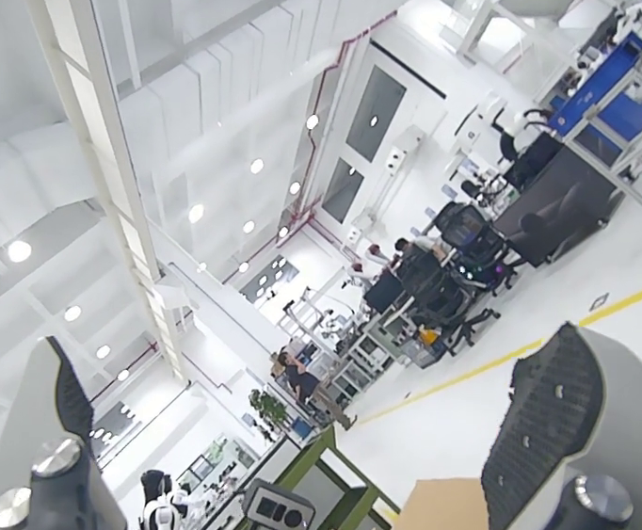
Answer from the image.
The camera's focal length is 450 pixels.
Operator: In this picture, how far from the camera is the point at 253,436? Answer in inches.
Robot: 242.8 in
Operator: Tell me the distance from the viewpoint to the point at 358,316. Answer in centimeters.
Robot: 603.0 cm
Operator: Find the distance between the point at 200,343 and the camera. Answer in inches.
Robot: 260.2 in
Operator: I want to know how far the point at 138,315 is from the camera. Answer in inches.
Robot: 257.3 in
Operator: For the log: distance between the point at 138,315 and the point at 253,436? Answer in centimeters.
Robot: 246.8 cm
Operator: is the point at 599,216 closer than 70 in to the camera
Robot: no
